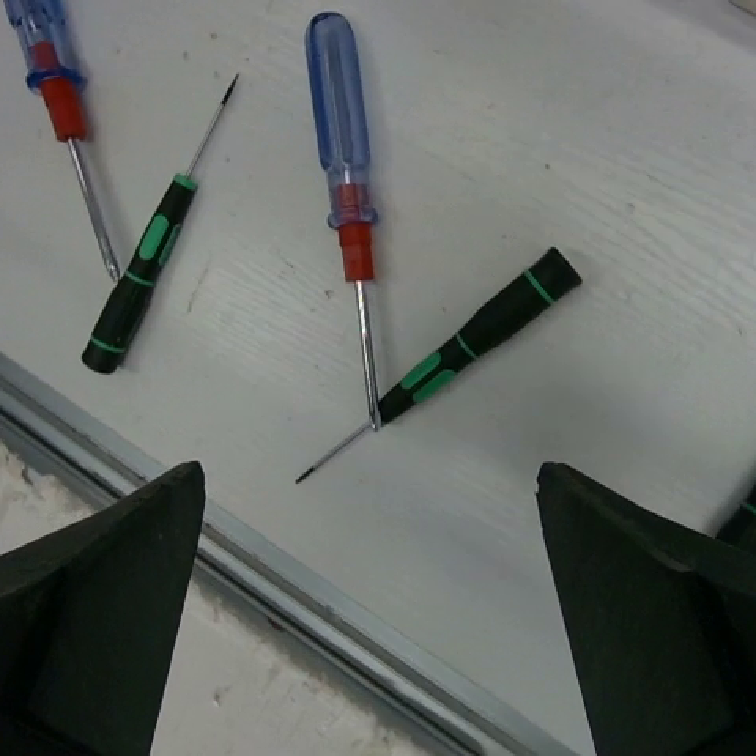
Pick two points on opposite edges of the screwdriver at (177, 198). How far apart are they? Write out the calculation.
True span ~ 14.6 cm
Endpoints: (95, 371), (236, 75)
Apparent span = sqrt((236 - 95)**2 + (371 - 75)**2) = 328 px
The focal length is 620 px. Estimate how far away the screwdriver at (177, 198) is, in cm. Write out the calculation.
Distance from the camera = focal length * true span / apparent span = 620 * 14.6 / 328 = 27.6 cm
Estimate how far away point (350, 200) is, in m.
0.24
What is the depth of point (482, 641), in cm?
26.0
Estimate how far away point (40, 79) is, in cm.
27.2
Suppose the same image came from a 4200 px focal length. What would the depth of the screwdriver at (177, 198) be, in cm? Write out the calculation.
Distance from the camera = focal length * true span / apparent span = 4200 * 14.6 / 328 = 187.0 cm
